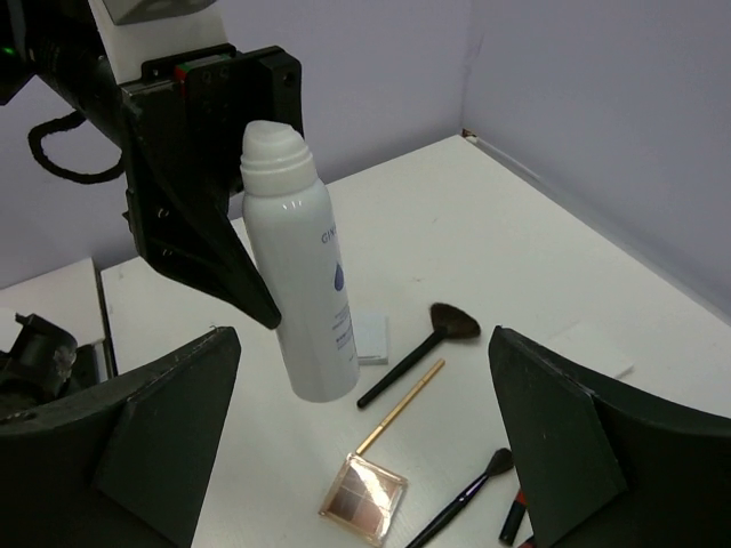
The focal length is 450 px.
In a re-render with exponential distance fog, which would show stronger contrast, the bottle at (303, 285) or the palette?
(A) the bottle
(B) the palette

A

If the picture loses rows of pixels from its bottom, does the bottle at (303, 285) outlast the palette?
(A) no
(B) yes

B

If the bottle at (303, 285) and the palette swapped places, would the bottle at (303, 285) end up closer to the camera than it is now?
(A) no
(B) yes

A

